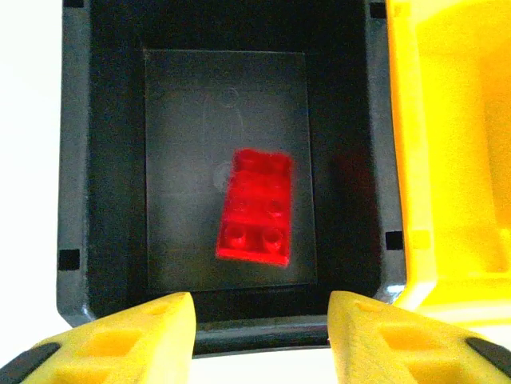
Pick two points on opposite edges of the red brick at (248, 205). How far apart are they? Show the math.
True span ≈ 3.4 cm
Endpoints: (224, 202), (291, 211)
Span in the image = √((291 − 224)² + (211 − 202)²) = 68 px
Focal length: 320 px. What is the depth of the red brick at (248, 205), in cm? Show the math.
Distance from the camera = focal length × true span ÷ span in the image = 320 × 3.4 ÷ 68 = 16.0 cm
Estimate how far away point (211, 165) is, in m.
0.18
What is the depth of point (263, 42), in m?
0.18
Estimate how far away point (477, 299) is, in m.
0.15
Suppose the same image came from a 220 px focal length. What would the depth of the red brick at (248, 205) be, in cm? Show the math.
Distance from the camera = focal length × true span ÷ span in the image = 220 × 3.4 ÷ 68 = 11.0 cm
